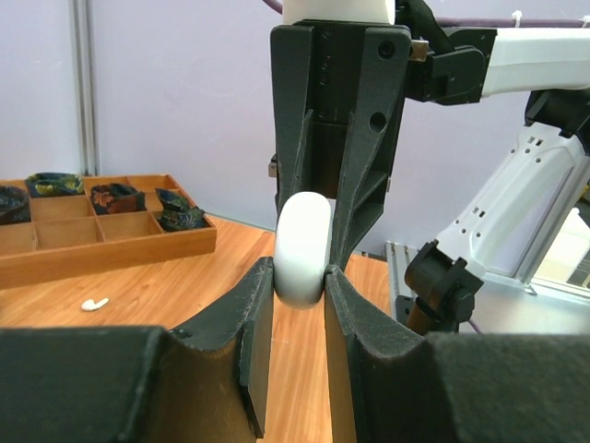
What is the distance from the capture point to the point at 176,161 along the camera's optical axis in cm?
83.6

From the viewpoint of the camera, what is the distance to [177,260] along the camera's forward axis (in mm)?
599

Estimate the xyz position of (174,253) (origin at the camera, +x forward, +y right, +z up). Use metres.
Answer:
(0.595, -0.208, -0.047)

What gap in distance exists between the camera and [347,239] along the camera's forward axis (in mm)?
177

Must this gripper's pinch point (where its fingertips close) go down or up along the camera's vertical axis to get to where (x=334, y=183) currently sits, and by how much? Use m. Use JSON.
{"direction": "up", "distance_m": 0.045}

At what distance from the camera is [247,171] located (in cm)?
81.3

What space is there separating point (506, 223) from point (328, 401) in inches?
11.84

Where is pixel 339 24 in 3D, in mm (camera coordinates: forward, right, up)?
(176, 19, 99)

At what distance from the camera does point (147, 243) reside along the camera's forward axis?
0.56 meters

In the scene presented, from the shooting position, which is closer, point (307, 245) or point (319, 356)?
point (307, 245)

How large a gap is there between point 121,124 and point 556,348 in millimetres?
933

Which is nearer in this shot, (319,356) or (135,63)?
(319,356)

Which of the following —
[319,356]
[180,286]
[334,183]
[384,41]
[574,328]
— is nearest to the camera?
[384,41]

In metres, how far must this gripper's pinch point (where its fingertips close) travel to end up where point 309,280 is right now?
0.02

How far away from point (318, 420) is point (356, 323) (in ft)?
1.18

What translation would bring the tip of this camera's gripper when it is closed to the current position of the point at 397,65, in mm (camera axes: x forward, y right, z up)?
(19, 46, 94)

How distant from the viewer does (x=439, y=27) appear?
262 millimetres

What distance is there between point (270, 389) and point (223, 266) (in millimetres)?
251

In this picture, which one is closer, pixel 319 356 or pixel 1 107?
pixel 319 356

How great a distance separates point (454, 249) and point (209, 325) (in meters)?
0.43

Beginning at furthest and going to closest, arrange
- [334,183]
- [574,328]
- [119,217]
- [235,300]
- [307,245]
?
1. [574,328]
2. [119,217]
3. [334,183]
4. [307,245]
5. [235,300]

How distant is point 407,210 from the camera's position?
0.79 meters

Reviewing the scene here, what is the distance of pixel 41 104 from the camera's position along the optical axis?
2.304 feet

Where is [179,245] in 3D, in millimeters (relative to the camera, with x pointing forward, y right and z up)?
(593, -200, -33)

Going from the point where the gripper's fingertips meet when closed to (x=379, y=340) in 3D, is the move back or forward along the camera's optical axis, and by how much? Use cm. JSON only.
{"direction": "back", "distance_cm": 7.7}

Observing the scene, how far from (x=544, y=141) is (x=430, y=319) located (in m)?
0.26

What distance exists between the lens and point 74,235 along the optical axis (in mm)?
568
